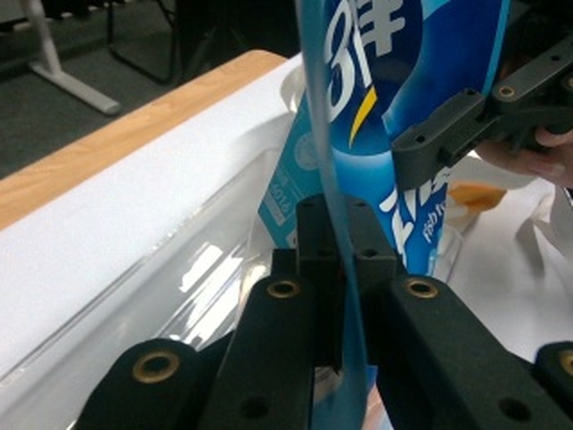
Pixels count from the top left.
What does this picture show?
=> A black gripper grasps the edge of a blue package above a white table with a clear plastic container, while another dark gripper and a hand appear on the right.
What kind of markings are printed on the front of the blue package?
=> It has large white lettering with a small yellow accent.
Compute the depth of pixel (15, 280) in camera coordinates. (Unit: metres) Just the number.
=> 0.283
Guess how far pixel (124, 60) is from the lens. (Unit: metres) Just the number.
=> 1.777
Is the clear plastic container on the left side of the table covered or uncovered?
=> Uncovered
